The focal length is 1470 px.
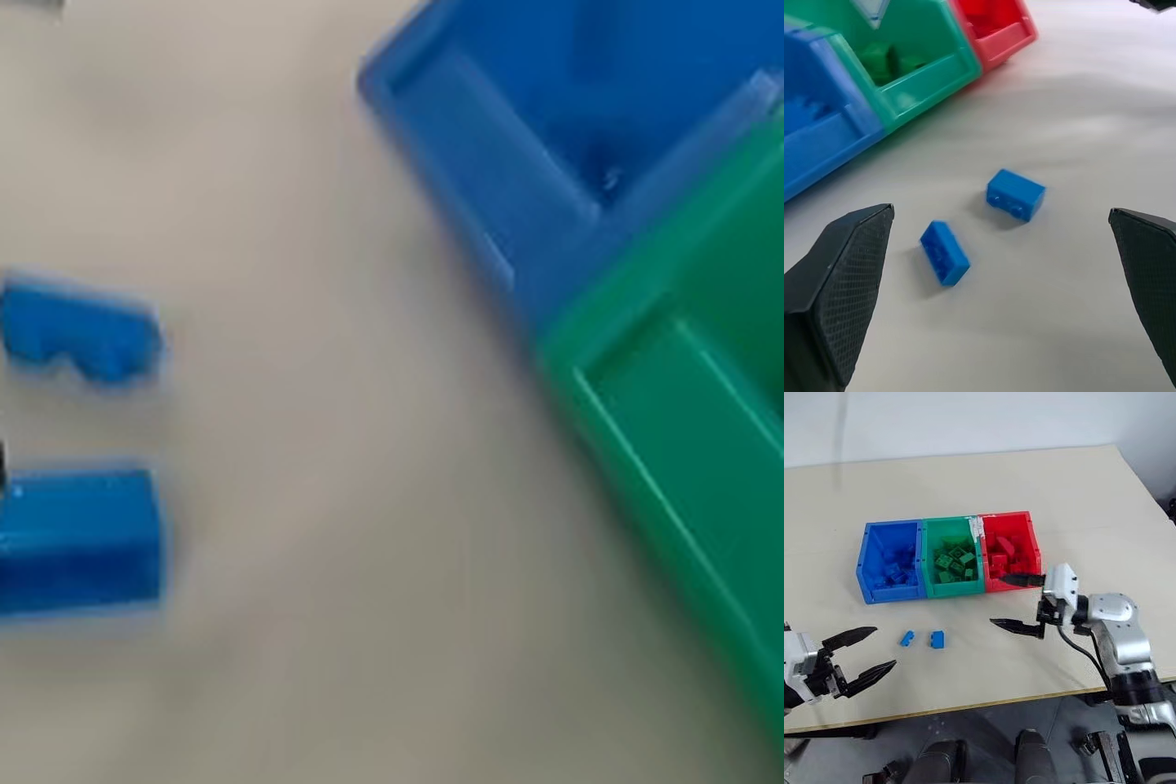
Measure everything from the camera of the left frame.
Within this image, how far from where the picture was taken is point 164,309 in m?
0.31

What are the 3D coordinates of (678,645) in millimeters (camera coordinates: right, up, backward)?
(47, -41, -241)

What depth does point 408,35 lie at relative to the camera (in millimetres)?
344

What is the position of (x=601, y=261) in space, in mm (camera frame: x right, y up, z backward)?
(37, 24, -258)

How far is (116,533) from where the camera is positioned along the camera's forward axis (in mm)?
226

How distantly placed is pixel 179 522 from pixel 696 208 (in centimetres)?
10.4

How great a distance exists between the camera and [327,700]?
22.4 cm

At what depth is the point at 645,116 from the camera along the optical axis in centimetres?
36.9

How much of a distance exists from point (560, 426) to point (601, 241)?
0.04 meters

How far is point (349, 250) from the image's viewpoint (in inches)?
13.29

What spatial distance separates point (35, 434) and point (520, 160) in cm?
11.0

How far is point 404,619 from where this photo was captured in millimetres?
240

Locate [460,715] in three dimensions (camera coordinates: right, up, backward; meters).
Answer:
(0.010, -0.049, -0.224)

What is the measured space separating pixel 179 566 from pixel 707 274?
0.335ft

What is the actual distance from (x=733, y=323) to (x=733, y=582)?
0.06m

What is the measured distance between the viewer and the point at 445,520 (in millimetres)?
262

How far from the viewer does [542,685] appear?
0.23 m
